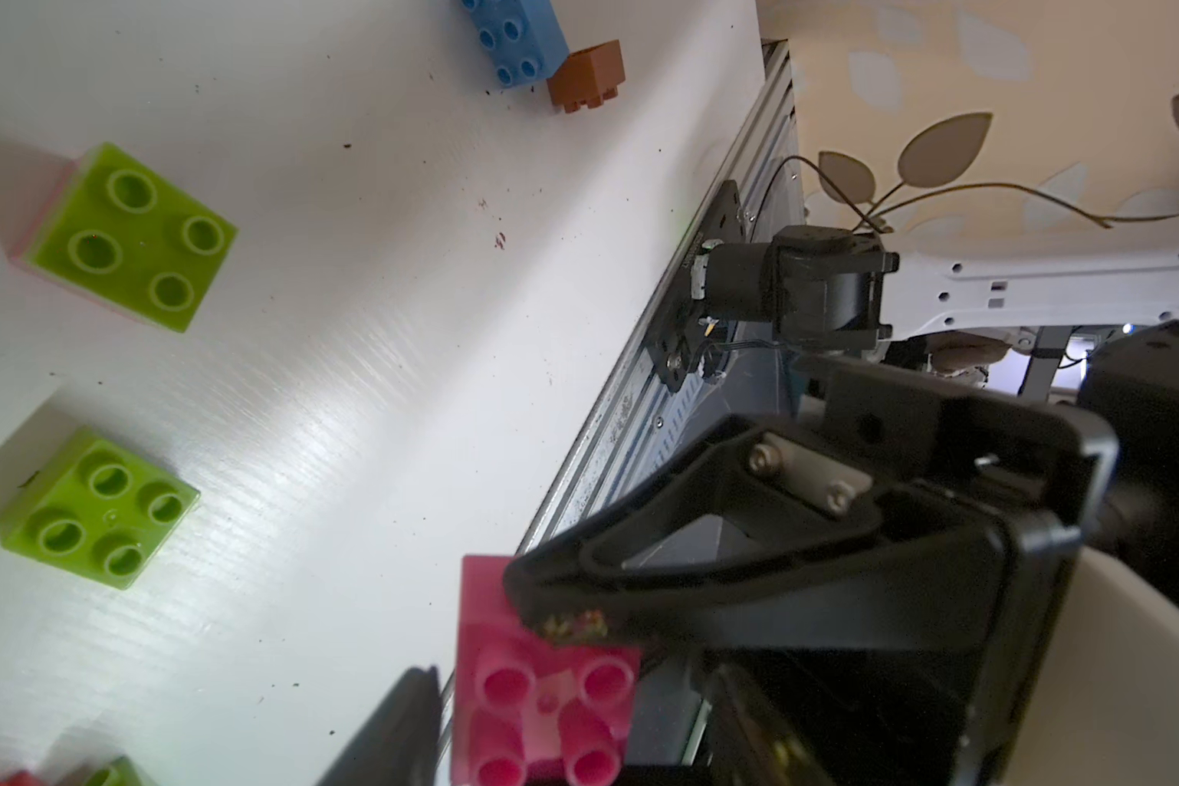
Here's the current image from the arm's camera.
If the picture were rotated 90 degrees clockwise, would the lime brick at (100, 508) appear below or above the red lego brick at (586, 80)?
above

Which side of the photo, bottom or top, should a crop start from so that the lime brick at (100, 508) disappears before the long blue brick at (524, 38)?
bottom

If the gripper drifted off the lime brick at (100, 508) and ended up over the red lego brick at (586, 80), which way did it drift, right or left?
right

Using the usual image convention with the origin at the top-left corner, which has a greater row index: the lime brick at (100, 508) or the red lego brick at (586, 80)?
the lime brick

